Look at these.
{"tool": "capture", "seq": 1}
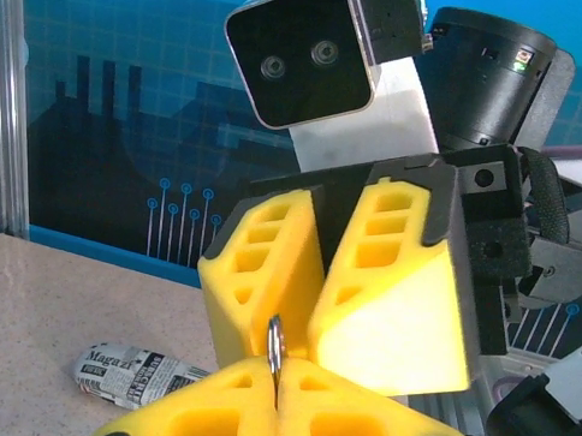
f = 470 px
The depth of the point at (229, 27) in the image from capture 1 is 0.144 meters.
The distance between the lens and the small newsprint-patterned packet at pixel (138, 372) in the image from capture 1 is 0.474 meters.
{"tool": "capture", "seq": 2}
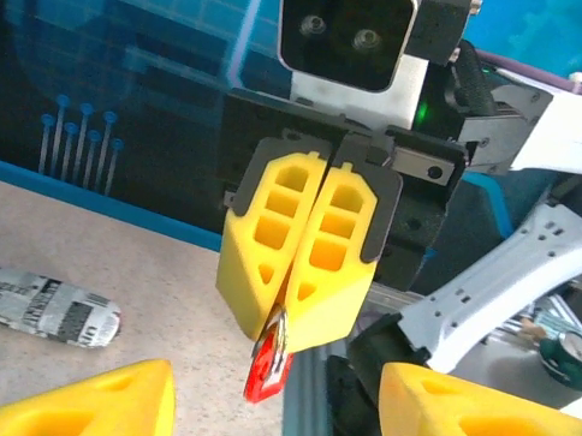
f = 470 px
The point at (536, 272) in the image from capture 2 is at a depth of 0.435 meters.
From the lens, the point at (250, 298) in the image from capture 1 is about 0.105 meters away.
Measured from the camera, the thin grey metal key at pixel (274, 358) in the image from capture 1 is 0.087 meters away.
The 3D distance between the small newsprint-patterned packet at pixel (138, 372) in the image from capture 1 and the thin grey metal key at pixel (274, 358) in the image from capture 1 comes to 0.437 meters.
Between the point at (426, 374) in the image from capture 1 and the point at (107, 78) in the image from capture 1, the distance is 0.707 meters.
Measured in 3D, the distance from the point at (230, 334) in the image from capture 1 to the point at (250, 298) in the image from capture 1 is 0.009 meters.
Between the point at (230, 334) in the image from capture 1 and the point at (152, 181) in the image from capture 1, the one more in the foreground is the point at (230, 334) in the image from capture 1.
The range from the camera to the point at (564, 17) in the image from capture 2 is 0.614 meters.
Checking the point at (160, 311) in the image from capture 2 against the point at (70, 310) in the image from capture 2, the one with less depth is the point at (70, 310) in the image from capture 2.
